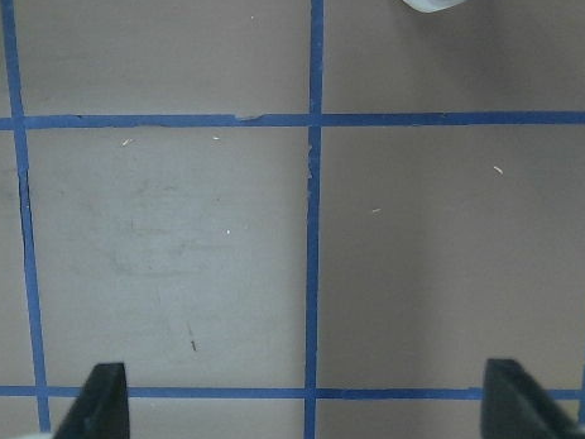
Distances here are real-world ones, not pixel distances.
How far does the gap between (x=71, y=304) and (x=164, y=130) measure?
0.171 meters

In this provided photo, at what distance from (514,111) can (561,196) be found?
8.0 centimetres

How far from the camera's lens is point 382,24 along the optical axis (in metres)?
0.459

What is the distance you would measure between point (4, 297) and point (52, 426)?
12.7 cm

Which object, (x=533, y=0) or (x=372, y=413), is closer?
(x=533, y=0)

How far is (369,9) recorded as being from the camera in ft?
1.500

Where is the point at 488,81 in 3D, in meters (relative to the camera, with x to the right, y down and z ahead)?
(0.152, -0.107, 0.470)

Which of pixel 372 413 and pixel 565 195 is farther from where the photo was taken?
pixel 372 413

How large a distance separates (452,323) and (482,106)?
0.181 m

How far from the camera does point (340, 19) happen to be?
45.8 cm

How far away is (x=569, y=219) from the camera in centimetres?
49.4

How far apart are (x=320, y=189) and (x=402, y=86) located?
0.102 meters

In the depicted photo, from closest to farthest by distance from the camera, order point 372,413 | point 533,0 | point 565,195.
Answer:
point 533,0 < point 565,195 < point 372,413

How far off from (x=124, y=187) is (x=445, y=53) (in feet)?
0.905

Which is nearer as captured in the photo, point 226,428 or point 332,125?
point 332,125

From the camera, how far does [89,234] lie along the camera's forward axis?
0.487 metres

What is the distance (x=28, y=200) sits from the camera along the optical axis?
48.0 centimetres

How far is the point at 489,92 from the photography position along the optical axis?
472mm

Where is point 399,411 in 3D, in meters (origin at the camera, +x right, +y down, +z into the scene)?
(0.095, 0.170, 0.525)

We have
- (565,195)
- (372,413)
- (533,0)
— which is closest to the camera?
(533,0)

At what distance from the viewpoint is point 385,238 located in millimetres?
493

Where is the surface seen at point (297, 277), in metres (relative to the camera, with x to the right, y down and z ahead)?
(0.004, 0.049, 0.499)

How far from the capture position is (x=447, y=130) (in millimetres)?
477
